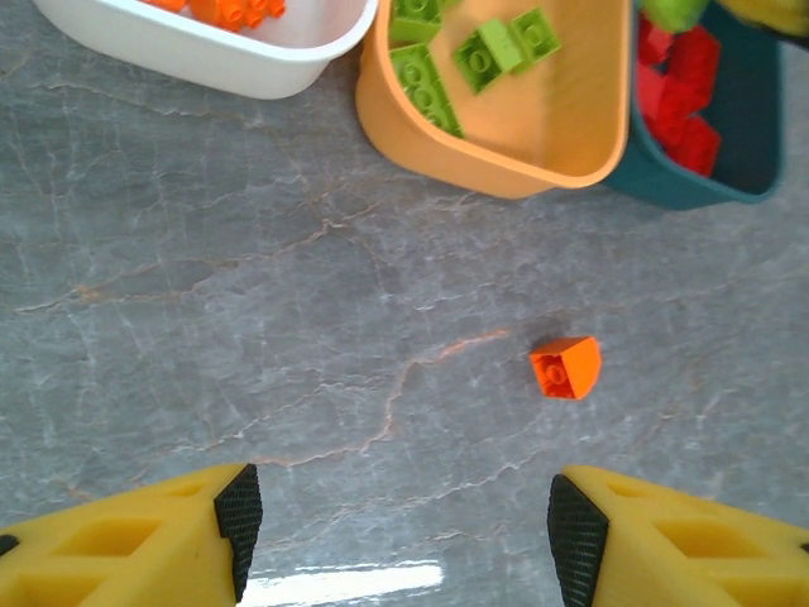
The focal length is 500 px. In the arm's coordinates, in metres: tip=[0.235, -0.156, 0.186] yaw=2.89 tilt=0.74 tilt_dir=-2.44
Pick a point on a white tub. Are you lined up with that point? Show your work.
White tub: pixel (271, 62)
Going straight down, the gripper lands at: (246, 416)
Error right in the picture ≈ -0.003 m
Error up in the picture ≈ 0.157 m
Picture right, in the arm's axes = (cos(yaw), sin(yaw)) = (cos(2.89), sin(2.89)) = (-0.969, 0.249)
Picture up, in the arm's axes = (-sin(yaw), cos(yaw)) = (-0.249, -0.969)
Move = error right × picture right + error up × picture up = -0.003 × (-0.969, 0.249) + 0.157 × (-0.249, -0.969) = (-0.036, -0.153) m
New position = tip + move = (0.235, -0.156) + (-0.036, -0.153) = (0.199, -0.309) m
Length of the move = √((-0.036)² + (-0.153)²) = 0.157 m
Lined up (within 0.02 m)? 0.157 ≥ 0.02, so no
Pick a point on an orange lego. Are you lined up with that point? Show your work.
Orange lego: pixel (565, 363)
Going straight down, the gripper lands at: (246, 416)
Error right in the picture ≈ 0.183 m
Error up in the picture ≈ 0.024 m
Picture right, in the arm's axes = (cos(yaw), sin(yaw)) = (cos(2.89), sin(2.89)) = (-0.969, 0.249)
Picture up, in the arm's axes = (-sin(yaw), cos(yaw)) = (-0.249, -0.969)
Move = error right × picture right + error up × picture up = 0.183 × (-0.969, 0.249) + 0.024 × (-0.249, -0.969) = (-0.183, 0.022) m
New position = tip + move = (0.235, -0.156) + (-0.183, 0.022) = (0.052, -0.134) m
Length of the move = √((-0.183)² + 0.022²) = 0.184 m
Lined up (within 0.02 m)? 0.184 ≥ 0.02, so no
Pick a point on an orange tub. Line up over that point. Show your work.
Orange tub: pixel (546, 129)
Going straight down, the gripper lands at: (246, 416)
Error right in the picture ≈ 0.193 m
Error up in the picture ≈ 0.185 m
Picture right, in the arm's axes = (cos(yaw), sin(yaw)) = (cos(2.89), sin(2.89)) = (-0.969, 0.249)
Picture up, in the arm's axes = (-sin(yaw), cos(yaw)) = (-0.249, -0.969)
Move = error right × picture right + error up × picture up = 0.193 × (-0.969, 0.249) + 0.185 × (-0.249, -0.969) = (-0.233, -0.131) m
New position = tip + move = (0.235, -0.156) + (-0.233, -0.131) = (0.002, -0.287) m
Length of the move = √((-0.233)² + (-0.131)²) = 0.267 m
Lined up before moving (within 0.02 m)? 0.267 ≥ 0.02, so no
